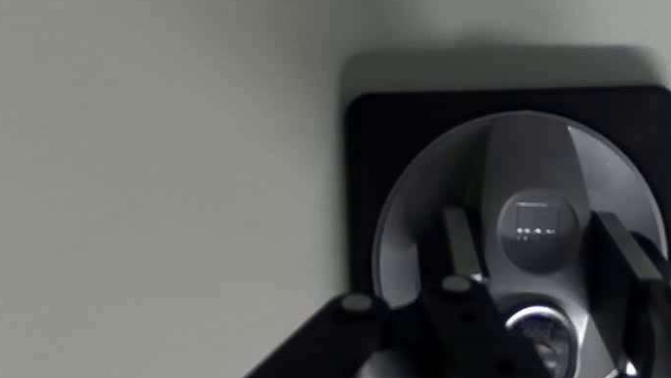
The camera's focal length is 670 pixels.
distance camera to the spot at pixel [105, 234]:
167mm.
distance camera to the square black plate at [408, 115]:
165mm.
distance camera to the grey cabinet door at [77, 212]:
167mm.
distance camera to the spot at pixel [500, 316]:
112mm.
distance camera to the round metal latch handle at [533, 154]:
160mm.
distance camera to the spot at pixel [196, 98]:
167mm.
